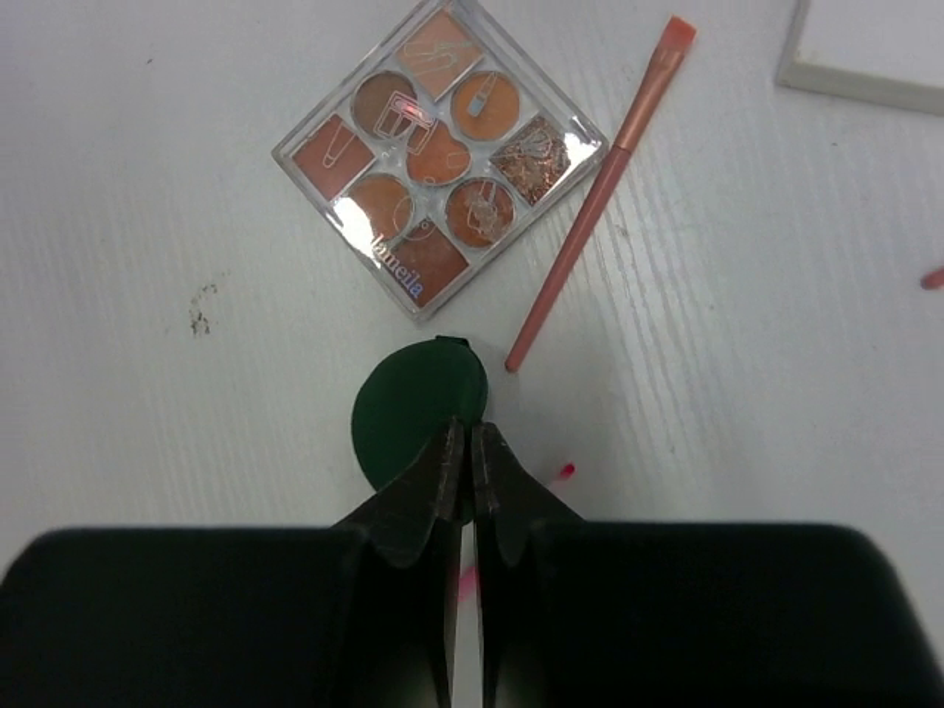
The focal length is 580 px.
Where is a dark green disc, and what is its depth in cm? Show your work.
Location: (428, 384)
Edge pixels: (354, 443), (478, 359)
Apparent size = √((478 - 354)² + (443 - 359)²) = 150 px
Physical size ≈ 3.9 cm
Depth = focal length × physical size / apparent size = 580 × 3.9 / 150 = 15.1 cm
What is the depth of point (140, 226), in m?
0.183
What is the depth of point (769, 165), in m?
0.151
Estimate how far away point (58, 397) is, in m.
0.189
